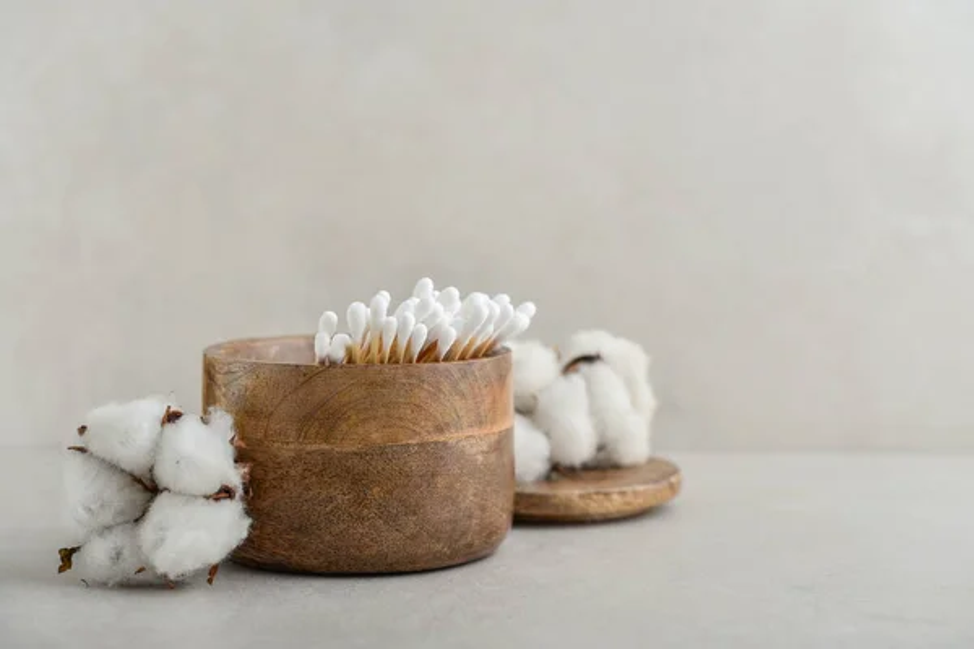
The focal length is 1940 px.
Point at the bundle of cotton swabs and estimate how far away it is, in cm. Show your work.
Location: (422, 328)
Endpoints: (315, 339), (533, 315)
Size in the image = √((533 - 315)² + (339 - 315)²) = 219 px
True size ≈ 6.5 cm
Distance = focal length · true size / size in the image = 1940 · 6.5 / 219 = 57.6 cm
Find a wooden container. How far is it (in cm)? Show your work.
Location: (366, 456)
Endpoints: (203, 401), (512, 489)
Size in the image = √((512 - 203)² + (489 - 401)²) = 321 px
True size ≈ 9.3 cm
Distance = focal length · true size / size in the image = 1940 · 9.3 / 321 = 56.2 cm
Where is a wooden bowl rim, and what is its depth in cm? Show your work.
Location: (343, 367)
Endpoints: (203, 351), (508, 354)
Size in the image = √((508 - 203)² + (354 - 351)²) = 305 px
True size ≈ 9.5 cm
Distance = focal length · true size / size in the image = 1940 · 9.5 / 305 = 60.4 cm
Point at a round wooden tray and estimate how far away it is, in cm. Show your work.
Location: (599, 494)
Endpoints: (515, 507), (680, 481)
Size in the image = √((680 - 515)² + (507 - 481)²) = 167 px
True size ≈ 5.6 cm
Distance = focal length · true size / size in the image = 1940 · 5.6 / 167 = 65.1 cm
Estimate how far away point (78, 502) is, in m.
0.548
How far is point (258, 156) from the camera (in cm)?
82.0
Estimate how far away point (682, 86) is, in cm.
82.8
